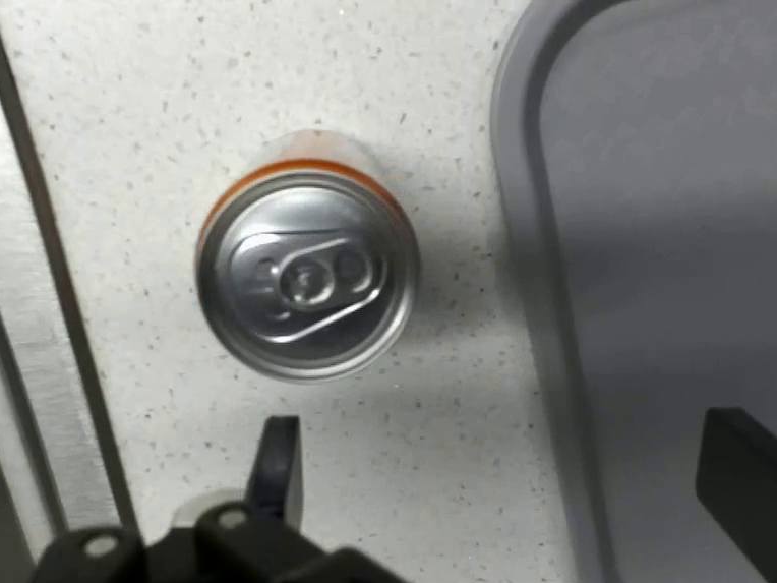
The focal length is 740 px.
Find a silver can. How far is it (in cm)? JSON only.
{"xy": [307, 247], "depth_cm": 17.7}
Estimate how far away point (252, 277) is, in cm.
17.9
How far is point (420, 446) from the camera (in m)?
0.31
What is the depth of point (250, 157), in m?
0.27
